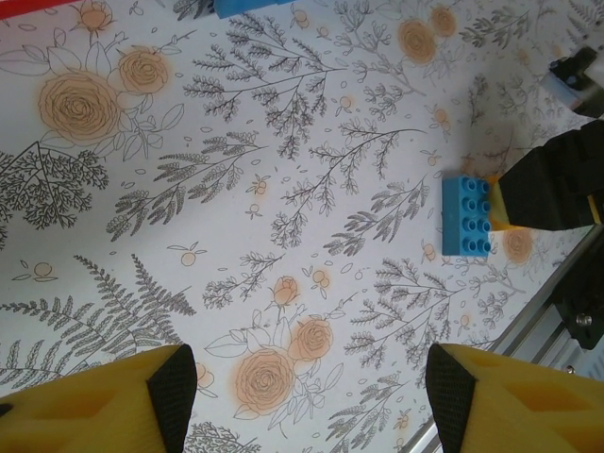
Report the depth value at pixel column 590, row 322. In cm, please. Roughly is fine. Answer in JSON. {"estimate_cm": 35}
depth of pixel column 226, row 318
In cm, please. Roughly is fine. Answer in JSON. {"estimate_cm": 23}
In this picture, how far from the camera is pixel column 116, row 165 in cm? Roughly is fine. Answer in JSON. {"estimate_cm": 21}
